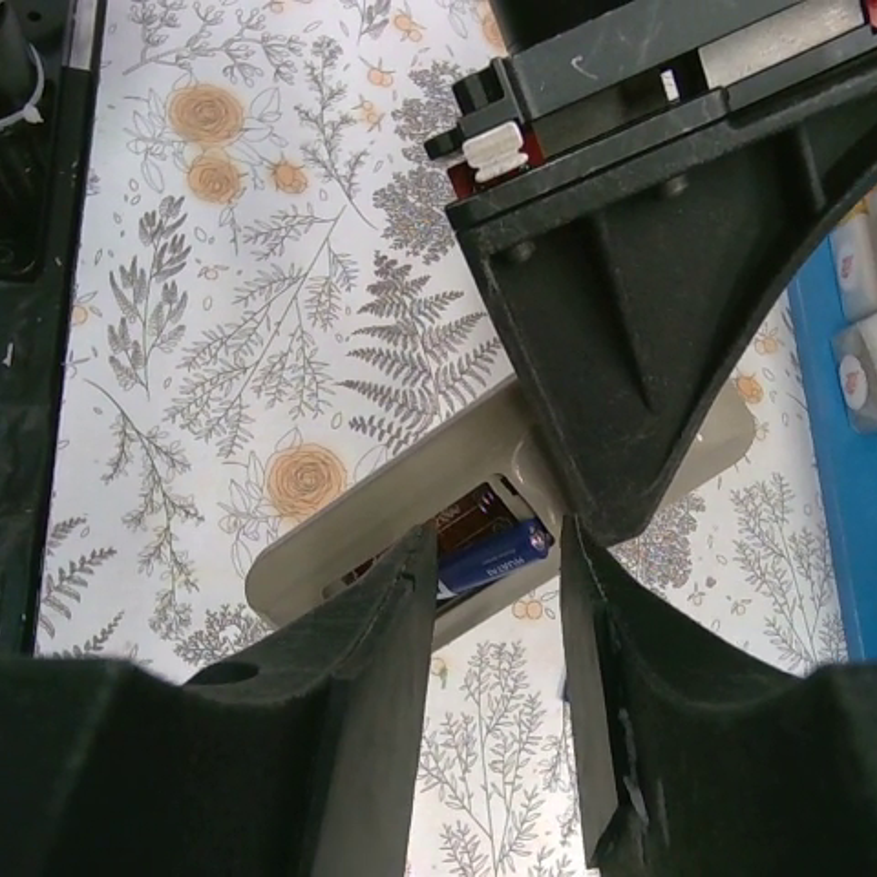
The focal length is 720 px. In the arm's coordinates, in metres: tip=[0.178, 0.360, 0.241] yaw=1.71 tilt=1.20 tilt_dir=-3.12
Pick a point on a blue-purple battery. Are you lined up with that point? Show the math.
Blue-purple battery: pixel (507, 552)
Spot straight below the gripper: (467, 557)
Gap right in the image ≈ 0.008 m
Gap up in the image ≈ 0.001 m
Image right, in the arm's axes = (cos(yaw), sin(yaw)) = (cos(1.71), sin(1.71)) = (-0.139, 0.990)
Image up, in the arm's axes = (-sin(yaw), cos(yaw)) = (-0.990, -0.139)
Move = gap right · image right + gap up · image up = 0.008 · (-0.139, 0.990) + 0.001 · (-0.990, -0.139) = (-0.002, 0.008) m
Target = tip + move = (0.178, 0.360) + (-0.002, 0.008) = (0.176, 0.368) m
Length of the move = √((-0.002)² + 0.008²) = 0.008 m
Lined up (within 0.02 m)? 0.008 < 0.02, so yes
